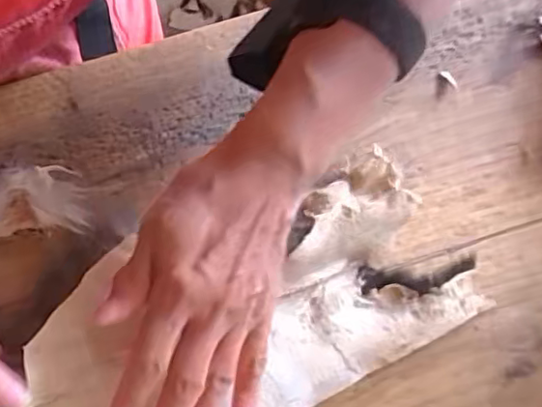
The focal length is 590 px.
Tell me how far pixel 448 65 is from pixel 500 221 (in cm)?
12.3

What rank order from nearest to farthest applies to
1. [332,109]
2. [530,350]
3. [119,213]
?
1. [332,109]
2. [119,213]
3. [530,350]

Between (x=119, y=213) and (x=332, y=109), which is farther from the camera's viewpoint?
(x=119, y=213)

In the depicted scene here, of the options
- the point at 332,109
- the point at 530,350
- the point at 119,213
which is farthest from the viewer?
the point at 530,350

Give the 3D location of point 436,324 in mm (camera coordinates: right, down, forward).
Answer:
(96, 75, 397)

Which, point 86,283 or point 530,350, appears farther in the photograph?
point 530,350

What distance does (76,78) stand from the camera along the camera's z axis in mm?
407

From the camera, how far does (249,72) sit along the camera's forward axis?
379 millimetres

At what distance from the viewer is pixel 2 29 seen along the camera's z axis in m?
0.256

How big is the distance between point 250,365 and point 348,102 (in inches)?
5.91

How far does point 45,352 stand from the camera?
12.35 inches

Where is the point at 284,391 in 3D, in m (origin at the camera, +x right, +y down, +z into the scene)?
(0.006, 0.111, 0.359)

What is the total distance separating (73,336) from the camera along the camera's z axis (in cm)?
32.7

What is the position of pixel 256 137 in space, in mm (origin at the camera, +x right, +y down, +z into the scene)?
(-10, -34, 316)

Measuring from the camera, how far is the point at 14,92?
0.393 m

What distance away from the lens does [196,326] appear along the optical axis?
0.999 feet

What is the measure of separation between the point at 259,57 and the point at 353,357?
191 millimetres

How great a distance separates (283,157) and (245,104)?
0.132m

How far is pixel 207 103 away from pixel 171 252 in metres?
0.160

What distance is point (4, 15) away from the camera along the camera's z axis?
0.248m

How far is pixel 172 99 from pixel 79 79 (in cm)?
6.8

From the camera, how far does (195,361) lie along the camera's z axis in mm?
304
